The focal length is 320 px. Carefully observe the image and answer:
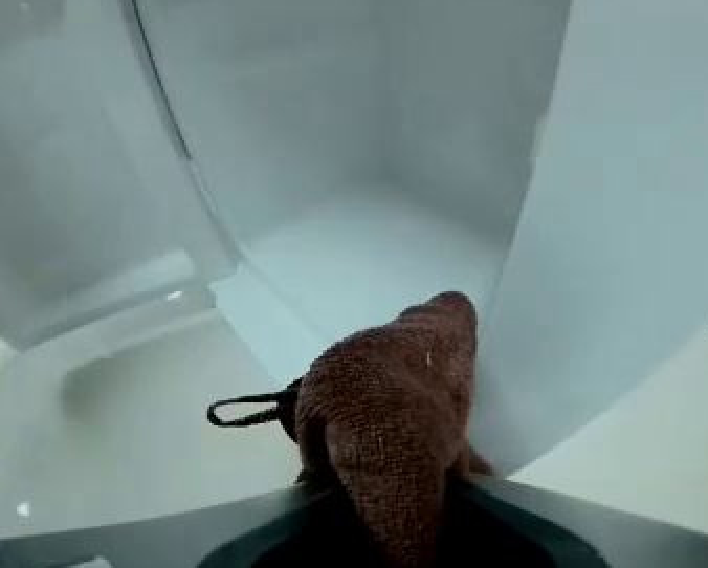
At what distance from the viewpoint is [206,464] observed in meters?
0.250

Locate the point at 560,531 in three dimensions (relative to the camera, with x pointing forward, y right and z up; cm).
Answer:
(5.0, 4.6, -5.7)

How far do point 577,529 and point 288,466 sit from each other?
23.8cm

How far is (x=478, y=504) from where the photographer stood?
0.221ft

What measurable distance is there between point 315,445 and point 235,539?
3.7 cm

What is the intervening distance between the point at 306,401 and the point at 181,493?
25.0 cm

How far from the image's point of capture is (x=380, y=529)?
73 millimetres

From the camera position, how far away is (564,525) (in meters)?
0.052

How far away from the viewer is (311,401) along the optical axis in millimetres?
91

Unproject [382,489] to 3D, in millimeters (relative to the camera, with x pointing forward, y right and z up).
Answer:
(75, 6, -56)

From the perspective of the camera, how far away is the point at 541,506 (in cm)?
6.2

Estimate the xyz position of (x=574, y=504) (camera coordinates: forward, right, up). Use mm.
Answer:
(59, 57, -59)

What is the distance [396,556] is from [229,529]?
4.7 cm

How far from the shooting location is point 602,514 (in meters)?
0.052

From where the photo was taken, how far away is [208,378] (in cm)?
30.9

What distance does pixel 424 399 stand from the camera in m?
0.088
